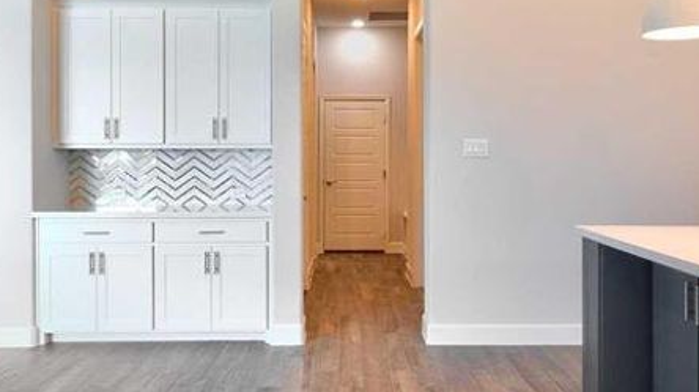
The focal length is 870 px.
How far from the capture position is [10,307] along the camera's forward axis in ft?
18.0

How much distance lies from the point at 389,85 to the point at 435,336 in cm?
630

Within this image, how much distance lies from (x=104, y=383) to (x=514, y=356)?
2.34m

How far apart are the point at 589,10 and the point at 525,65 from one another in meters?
0.53

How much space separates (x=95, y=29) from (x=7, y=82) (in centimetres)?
71

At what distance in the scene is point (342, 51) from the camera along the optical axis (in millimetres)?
11341

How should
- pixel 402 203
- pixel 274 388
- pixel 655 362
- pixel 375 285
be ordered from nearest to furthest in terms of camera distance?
pixel 655 362 < pixel 274 388 < pixel 375 285 < pixel 402 203

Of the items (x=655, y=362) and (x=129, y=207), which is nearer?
(x=655, y=362)

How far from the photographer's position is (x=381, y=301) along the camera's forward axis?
734cm

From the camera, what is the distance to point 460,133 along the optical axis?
5528 millimetres

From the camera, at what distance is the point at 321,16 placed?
1049 cm

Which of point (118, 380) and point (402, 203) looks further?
point (402, 203)

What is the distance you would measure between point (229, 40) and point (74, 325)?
2.10 meters

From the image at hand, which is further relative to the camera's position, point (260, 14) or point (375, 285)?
point (375, 285)

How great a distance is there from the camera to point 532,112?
5.53m

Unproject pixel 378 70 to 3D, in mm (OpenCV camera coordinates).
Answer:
(376, -1616, 11385)

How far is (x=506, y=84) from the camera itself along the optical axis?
218 inches

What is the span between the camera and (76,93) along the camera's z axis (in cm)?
584

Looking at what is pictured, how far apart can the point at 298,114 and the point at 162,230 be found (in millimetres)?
1138

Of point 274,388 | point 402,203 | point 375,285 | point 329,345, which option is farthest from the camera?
point 402,203

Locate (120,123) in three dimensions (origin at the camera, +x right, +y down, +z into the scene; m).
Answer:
(-1.52, -0.48, 5.83)

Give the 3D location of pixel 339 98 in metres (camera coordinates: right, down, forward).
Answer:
(-0.13, -1.25, 11.36)

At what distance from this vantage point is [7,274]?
17.9 feet
